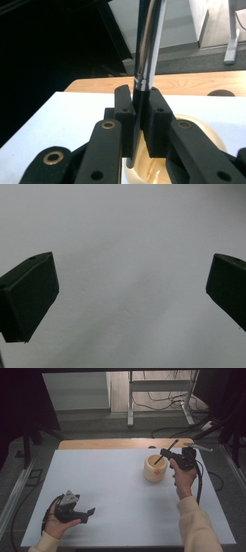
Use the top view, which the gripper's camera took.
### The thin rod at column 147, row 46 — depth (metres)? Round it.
0.07 m.

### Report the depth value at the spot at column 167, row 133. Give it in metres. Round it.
0.08 m.

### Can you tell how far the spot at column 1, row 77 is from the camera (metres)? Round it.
0.99 m.

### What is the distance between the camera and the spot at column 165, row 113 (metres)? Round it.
0.08 m.

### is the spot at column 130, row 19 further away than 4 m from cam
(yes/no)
No.

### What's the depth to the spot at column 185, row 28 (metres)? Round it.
1.69 m.

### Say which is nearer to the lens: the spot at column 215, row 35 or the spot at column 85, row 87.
The spot at column 85, row 87.

